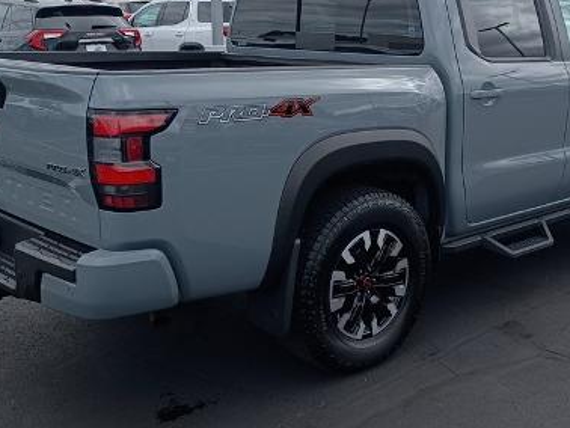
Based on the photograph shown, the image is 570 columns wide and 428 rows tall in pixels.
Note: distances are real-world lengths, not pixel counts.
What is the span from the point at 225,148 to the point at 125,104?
421mm

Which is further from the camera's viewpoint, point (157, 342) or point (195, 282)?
point (157, 342)

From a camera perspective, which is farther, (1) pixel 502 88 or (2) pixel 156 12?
(2) pixel 156 12

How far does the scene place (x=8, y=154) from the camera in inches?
136

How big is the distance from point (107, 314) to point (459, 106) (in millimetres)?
1975

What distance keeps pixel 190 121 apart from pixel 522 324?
7.70 feet

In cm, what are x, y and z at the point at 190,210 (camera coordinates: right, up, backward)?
(-35, 2, -305)

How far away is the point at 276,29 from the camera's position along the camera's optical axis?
4.85 meters

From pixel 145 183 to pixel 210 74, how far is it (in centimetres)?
50

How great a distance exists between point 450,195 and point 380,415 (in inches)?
46.4

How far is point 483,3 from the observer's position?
420 cm

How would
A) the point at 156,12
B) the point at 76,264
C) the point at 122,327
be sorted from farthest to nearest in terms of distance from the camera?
the point at 156,12, the point at 122,327, the point at 76,264

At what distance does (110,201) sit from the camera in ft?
9.64

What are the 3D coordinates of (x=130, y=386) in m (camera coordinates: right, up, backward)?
(-0.71, -0.80, -3.82)

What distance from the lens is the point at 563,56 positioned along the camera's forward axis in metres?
4.55

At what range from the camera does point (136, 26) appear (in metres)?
16.2

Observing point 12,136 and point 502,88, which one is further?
point 502,88

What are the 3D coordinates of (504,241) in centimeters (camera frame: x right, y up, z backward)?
(125, -16, -452)

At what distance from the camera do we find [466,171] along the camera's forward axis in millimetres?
4047

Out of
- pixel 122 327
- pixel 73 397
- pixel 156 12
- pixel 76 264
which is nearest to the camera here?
pixel 76 264

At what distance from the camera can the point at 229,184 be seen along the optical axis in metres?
3.12

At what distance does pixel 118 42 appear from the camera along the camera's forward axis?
13.6 meters

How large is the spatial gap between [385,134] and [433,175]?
0.43 m
